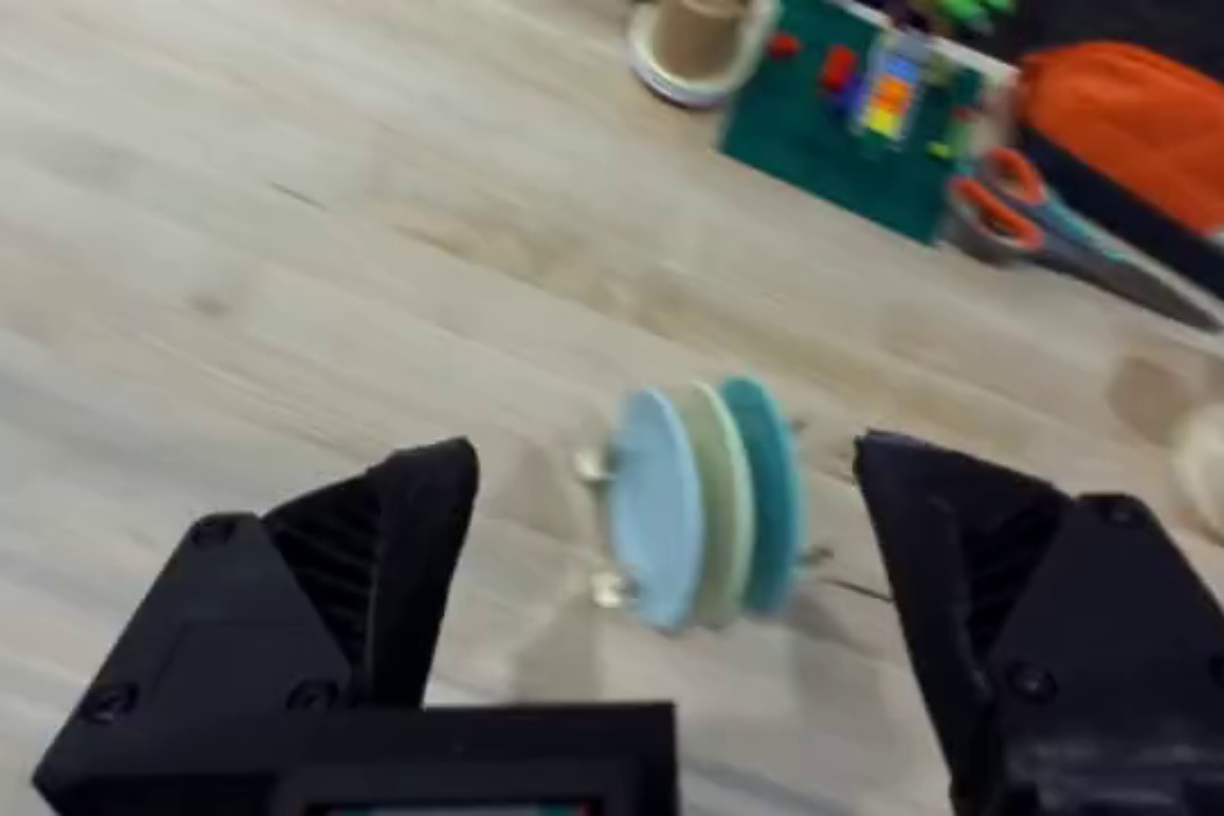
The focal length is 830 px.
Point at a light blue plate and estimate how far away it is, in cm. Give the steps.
Location: (656, 495)
Edge pixels: (637, 393), (673, 628)
Size in pixels = √((673 − 637)² + (628 − 393)²) = 238 px
Actual size ≈ 11.3 cm
Distance from the camera = focal length × actual size ÷ size in pixels = 830 × 11.3 ÷ 238 = 39.4 cm
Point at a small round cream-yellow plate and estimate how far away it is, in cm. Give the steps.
Location: (721, 454)
Edge pixels: (707, 387), (730, 621)
Size in pixels = √((730 − 707)² + (621 − 387)²) = 235 px
Actual size ≈ 10.6 cm
Distance from the camera = focal length × actual size ÷ size in pixels = 830 × 10.6 ÷ 235 = 37.4 cm
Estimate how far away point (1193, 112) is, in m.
0.52
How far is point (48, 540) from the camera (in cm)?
41.7
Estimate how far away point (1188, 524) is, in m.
0.52
